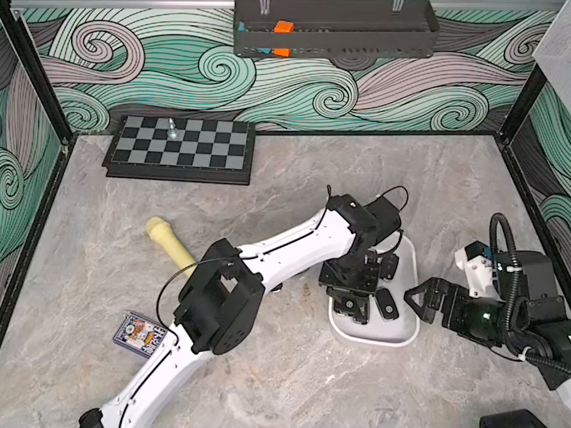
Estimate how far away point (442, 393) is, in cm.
82.2
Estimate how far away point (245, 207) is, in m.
1.087
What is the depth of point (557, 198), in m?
1.081
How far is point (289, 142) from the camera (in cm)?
122.8
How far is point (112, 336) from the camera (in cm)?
87.7
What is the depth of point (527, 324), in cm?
57.0
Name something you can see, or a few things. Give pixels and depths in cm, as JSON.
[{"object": "black grey chessboard", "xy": [144, 146], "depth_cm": 115.5}]
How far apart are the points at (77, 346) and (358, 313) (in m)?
0.534
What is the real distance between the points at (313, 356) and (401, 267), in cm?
26.5
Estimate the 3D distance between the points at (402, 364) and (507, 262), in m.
0.358
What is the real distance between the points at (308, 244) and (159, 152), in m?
0.621
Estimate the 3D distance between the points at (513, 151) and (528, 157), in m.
0.079
